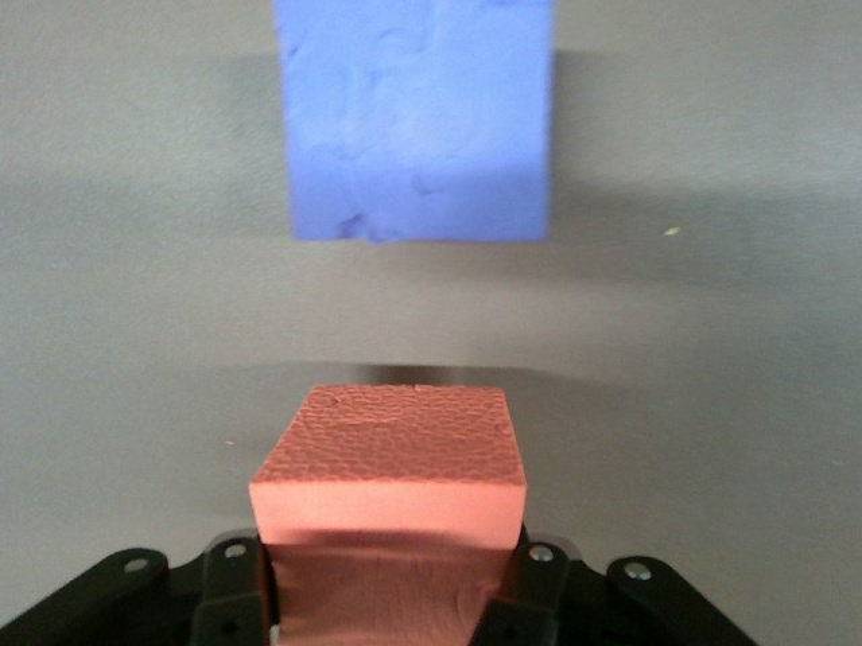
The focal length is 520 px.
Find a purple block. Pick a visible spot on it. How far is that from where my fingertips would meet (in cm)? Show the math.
Where the fingertips would meet: pixel (402, 526), depth ≈ 16.4 cm
Purple block: pixel (418, 100), depth ≈ 11.6 cm
Ahead = object depth - fingertip depth = 11.6 - 16.4 = -4.8 cm
Right of the fingertips ≈ 0.7 cm
Down from the fingertips ≈ -11.3 cm
Total distance = √(ahead² + right² + down²) = √((-4.8)² + 0.7² + (-11.3)²) = 12.3 cm
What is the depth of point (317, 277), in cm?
18.8
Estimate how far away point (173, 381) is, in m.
0.20
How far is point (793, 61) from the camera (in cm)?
16.1
